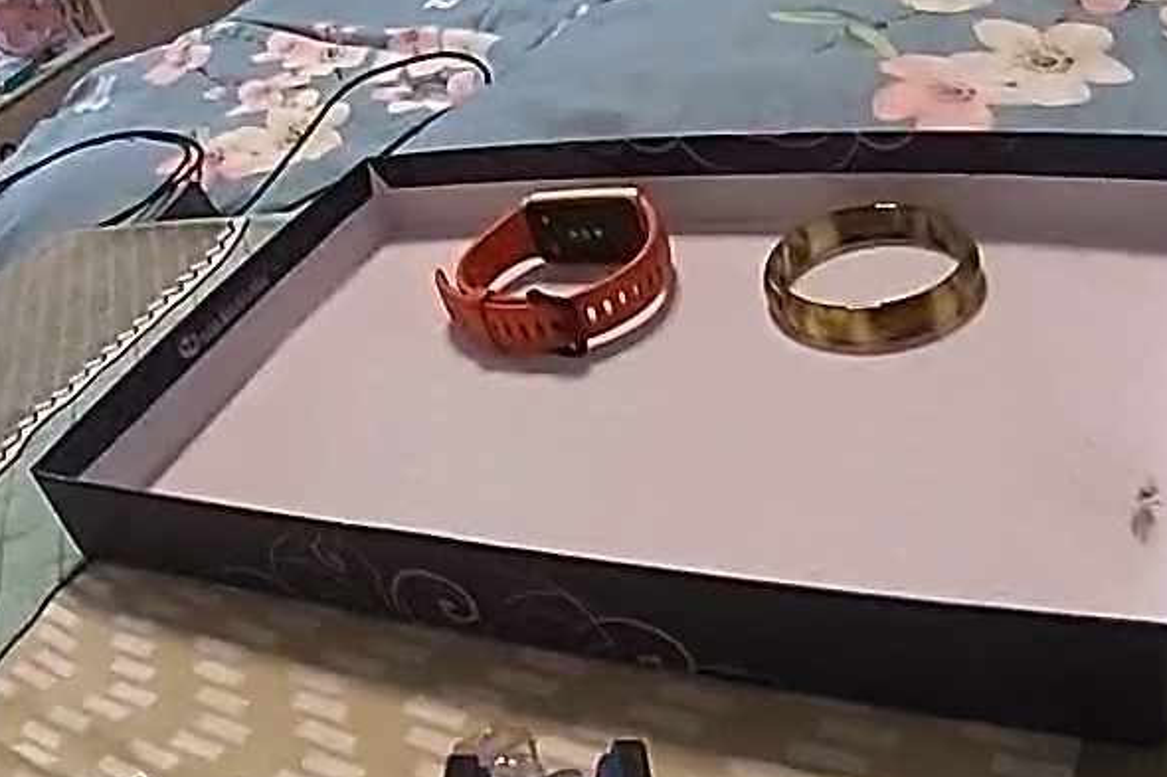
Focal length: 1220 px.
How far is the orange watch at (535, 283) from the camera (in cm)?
36.8
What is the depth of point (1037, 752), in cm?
20.4
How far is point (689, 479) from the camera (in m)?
0.291
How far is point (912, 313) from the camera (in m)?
0.304
